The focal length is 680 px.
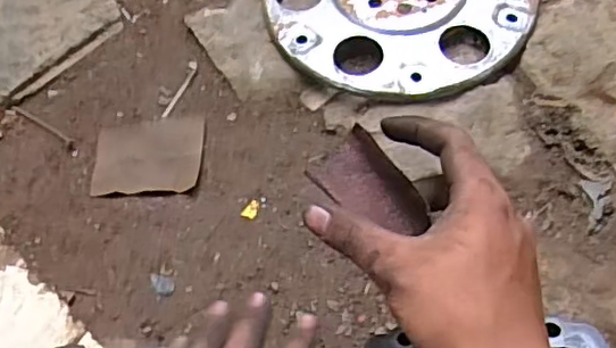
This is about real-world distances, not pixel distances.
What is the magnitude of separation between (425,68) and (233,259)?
23.9cm

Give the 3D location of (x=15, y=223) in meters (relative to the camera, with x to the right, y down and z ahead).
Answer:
(-0.250, 0.042, 0.601)

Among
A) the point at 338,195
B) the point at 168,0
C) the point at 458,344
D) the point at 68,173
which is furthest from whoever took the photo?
the point at 168,0

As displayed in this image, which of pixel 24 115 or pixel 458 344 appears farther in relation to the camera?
pixel 24 115

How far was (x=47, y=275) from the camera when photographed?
0.575 meters

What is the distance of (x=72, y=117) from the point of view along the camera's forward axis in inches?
25.47

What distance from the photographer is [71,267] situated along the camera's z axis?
0.577 metres

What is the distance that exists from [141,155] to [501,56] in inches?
13.20

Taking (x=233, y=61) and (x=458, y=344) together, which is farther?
(x=233, y=61)

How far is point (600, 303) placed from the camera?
1.682 feet

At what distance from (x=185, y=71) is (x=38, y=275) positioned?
8.89 inches

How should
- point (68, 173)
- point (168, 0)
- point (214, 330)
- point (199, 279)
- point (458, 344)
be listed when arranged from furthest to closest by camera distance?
point (168, 0), point (68, 173), point (199, 279), point (214, 330), point (458, 344)

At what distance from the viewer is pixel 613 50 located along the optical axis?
0.604m

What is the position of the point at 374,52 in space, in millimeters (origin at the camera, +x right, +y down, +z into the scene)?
(62, -112, 629)

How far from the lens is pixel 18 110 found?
0.650 m

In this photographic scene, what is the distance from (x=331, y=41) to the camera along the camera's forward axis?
63.6 centimetres

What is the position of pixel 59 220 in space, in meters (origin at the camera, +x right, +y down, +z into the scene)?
(-0.213, 0.039, 0.600)

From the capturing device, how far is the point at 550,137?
587 millimetres

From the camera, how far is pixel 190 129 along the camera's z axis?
0.631 meters

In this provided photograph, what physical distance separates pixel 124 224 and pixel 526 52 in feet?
1.288

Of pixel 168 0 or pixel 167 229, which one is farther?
pixel 168 0

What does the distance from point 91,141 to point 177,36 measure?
0.133m

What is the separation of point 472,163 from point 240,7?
0.398m
